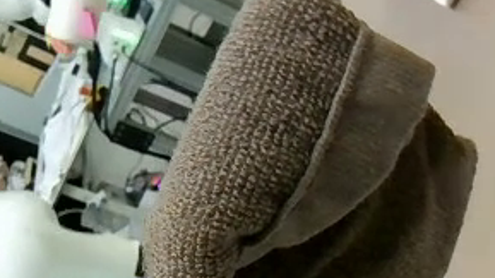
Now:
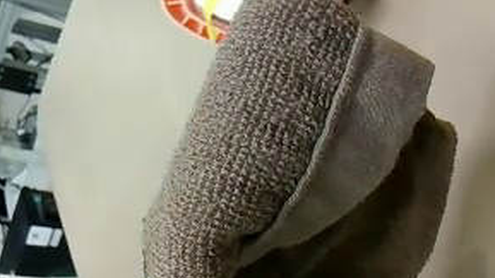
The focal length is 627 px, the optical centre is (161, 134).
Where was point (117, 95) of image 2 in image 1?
hidden
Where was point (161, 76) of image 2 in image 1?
hidden
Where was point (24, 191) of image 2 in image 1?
hidden
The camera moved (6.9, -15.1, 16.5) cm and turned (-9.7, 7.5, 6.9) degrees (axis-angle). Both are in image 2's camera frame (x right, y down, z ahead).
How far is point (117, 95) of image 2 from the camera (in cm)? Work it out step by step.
In image 1: hidden, so can't triangulate
Estimated depth ≈ 56.4 cm
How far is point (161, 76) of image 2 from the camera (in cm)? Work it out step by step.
In image 1: hidden, so can't triangulate
Estimated depth ≈ 48.8 cm
